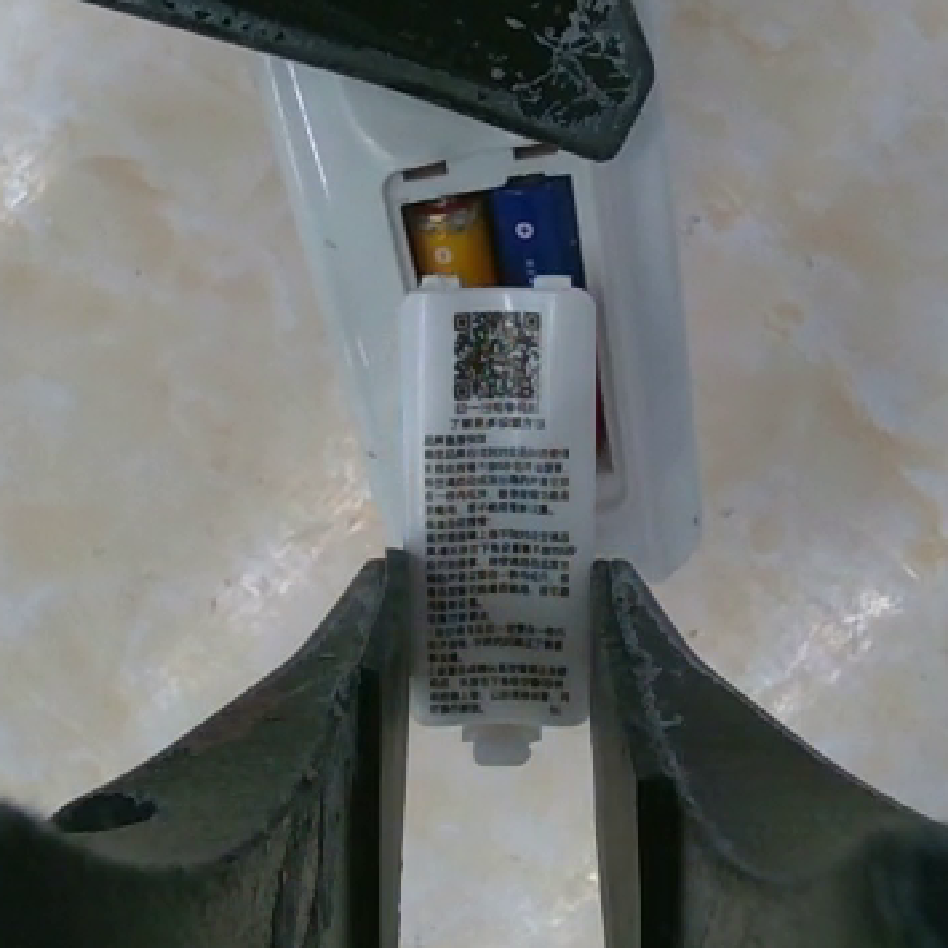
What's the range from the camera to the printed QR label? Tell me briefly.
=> Close to 6 inches.
